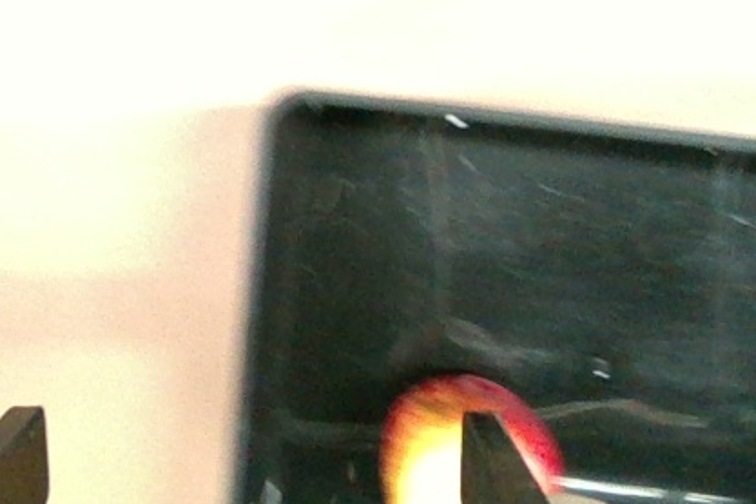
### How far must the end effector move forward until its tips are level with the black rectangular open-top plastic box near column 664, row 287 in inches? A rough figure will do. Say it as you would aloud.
six inches

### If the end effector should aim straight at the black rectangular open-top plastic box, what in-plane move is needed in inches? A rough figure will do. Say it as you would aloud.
seven inches to the right, then zero inches up

